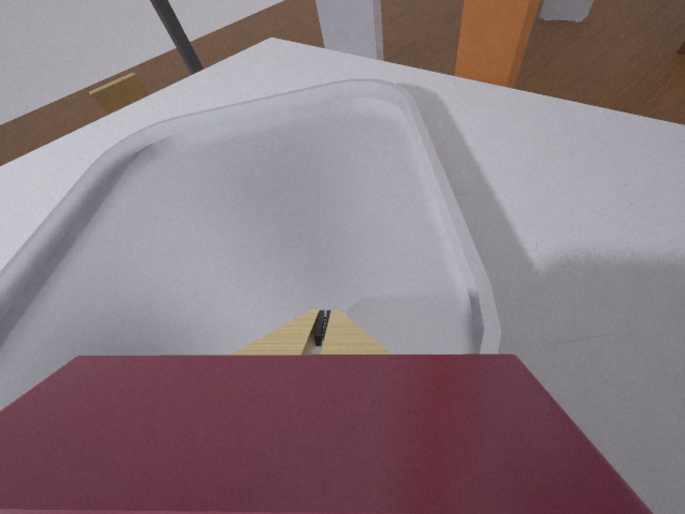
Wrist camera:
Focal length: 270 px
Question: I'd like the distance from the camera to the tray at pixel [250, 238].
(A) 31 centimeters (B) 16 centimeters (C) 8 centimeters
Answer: (B) 16 centimeters

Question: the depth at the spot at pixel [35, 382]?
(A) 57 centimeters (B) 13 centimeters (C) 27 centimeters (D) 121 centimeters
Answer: (B) 13 centimeters

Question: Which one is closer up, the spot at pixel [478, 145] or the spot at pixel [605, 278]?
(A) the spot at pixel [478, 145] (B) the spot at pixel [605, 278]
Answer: (B) the spot at pixel [605, 278]

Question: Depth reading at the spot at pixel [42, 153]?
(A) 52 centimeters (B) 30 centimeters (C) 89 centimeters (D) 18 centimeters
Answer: (B) 30 centimeters

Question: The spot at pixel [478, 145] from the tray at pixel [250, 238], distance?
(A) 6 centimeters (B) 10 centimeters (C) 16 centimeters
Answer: (C) 16 centimeters

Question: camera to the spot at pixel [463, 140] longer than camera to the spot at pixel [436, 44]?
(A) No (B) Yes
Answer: (A) No

